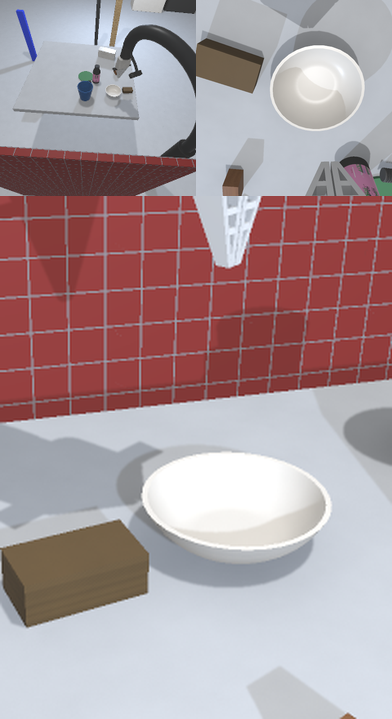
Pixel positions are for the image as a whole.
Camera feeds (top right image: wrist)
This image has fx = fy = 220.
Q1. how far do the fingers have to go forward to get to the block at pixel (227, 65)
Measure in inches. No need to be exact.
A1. 5 in.

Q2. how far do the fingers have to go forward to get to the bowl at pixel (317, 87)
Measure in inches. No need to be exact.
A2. 6 in.

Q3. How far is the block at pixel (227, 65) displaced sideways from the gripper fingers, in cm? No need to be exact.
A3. Looks like 9 cm to the left.

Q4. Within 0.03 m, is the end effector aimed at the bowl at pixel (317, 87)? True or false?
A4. true

